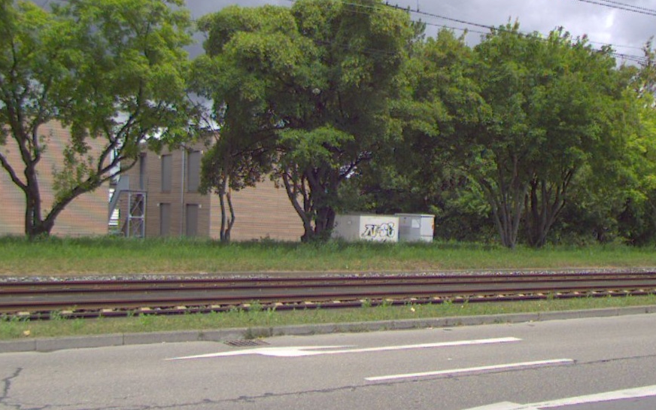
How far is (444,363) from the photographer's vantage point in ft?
25.8

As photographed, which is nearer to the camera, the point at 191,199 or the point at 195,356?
the point at 195,356

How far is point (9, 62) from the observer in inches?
776

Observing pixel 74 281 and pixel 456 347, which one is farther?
pixel 74 281

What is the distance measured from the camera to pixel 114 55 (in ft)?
64.7

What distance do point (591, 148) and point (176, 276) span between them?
19.7m

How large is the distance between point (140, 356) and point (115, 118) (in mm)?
15990

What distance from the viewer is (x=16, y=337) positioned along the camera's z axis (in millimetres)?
8351

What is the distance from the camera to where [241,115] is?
21.2 meters

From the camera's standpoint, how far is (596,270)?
75.1ft

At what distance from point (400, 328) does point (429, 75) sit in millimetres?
15772

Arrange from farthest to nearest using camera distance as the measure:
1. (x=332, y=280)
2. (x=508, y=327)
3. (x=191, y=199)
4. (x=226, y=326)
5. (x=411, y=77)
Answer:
(x=191, y=199), (x=411, y=77), (x=332, y=280), (x=508, y=327), (x=226, y=326)

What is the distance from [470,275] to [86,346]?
44.0 ft

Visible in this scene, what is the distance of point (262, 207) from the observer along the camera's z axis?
4162cm

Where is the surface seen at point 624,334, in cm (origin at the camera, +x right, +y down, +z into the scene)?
(422, 177, 1048)

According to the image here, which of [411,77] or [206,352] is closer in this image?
[206,352]

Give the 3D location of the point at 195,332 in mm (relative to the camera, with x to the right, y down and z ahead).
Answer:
(-1684, 1563, 9373)

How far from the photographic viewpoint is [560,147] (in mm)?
26660

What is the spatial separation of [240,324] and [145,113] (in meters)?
14.3

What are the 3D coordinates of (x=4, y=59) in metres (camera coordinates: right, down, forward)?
(-8.39, -3.61, 19.36)

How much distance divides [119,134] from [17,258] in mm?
6677

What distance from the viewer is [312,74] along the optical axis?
853 inches

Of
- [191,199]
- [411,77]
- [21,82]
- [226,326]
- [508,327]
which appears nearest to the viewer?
[226,326]
